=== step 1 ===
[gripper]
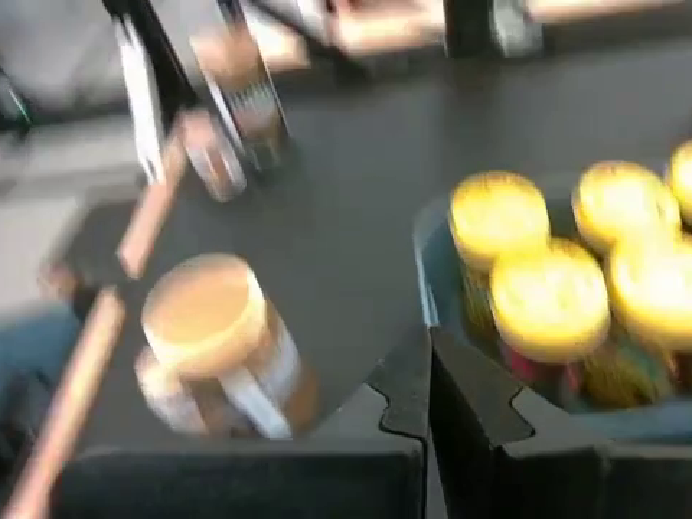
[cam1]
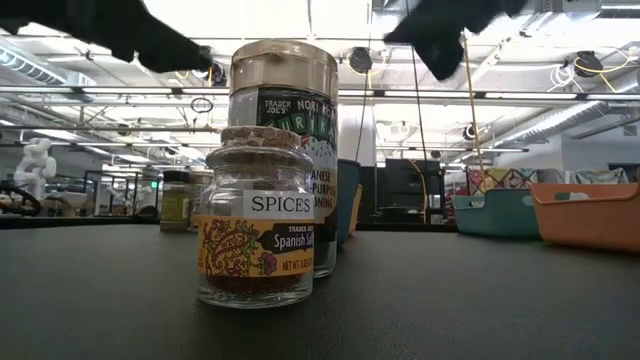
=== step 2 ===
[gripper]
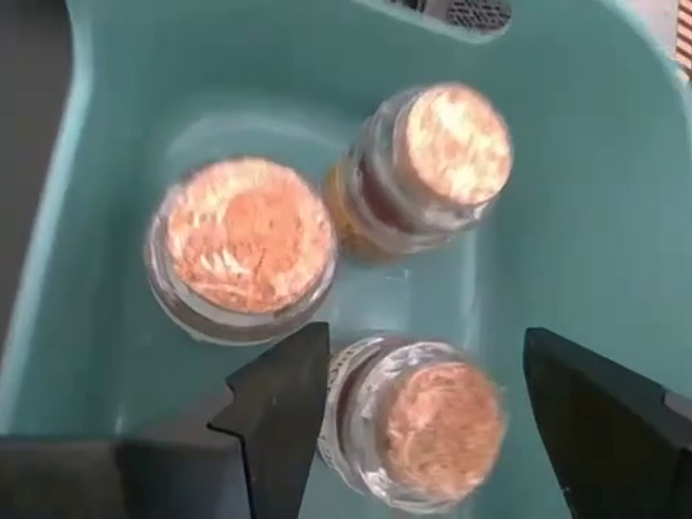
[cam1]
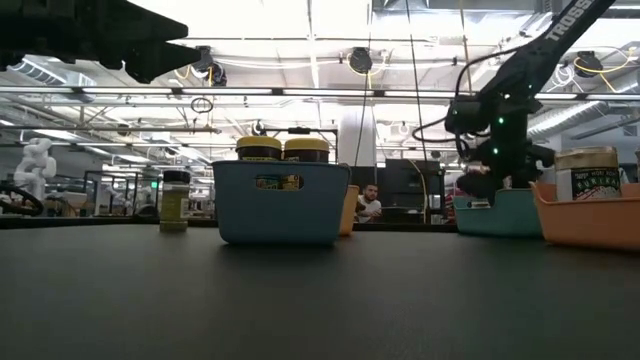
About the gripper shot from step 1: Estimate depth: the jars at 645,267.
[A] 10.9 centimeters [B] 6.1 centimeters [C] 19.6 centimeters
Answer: [C] 19.6 centimeters
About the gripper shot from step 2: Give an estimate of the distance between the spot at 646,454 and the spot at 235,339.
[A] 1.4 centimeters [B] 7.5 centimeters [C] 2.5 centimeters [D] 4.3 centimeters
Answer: [B] 7.5 centimeters
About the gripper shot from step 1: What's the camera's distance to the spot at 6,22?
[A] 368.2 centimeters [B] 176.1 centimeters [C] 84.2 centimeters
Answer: [A] 368.2 centimeters
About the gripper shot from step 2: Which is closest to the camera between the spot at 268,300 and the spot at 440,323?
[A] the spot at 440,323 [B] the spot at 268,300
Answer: [B] the spot at 268,300
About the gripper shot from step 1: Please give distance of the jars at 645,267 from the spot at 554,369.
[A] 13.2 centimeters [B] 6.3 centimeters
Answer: [B] 6.3 centimeters
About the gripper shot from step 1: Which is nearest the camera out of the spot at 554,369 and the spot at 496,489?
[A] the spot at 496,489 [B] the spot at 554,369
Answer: [A] the spot at 496,489
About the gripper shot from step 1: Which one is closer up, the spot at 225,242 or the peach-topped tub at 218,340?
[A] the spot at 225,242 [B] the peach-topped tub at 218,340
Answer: [B] the peach-topped tub at 218,340
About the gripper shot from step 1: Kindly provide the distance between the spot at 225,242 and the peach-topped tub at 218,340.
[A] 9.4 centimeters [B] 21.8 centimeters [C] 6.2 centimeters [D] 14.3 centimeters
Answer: [B] 21.8 centimeters
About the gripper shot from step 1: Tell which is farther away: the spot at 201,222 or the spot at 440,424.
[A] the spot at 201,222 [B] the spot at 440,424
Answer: [A] the spot at 201,222
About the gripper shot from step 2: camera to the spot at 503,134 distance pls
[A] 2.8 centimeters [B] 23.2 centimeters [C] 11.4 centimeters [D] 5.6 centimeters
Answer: [C] 11.4 centimeters
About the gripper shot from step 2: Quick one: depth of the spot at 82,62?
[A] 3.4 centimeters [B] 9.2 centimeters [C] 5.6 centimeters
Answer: [B] 9.2 centimeters
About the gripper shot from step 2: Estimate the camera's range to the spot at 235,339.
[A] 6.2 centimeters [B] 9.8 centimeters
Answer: [B] 9.8 centimeters
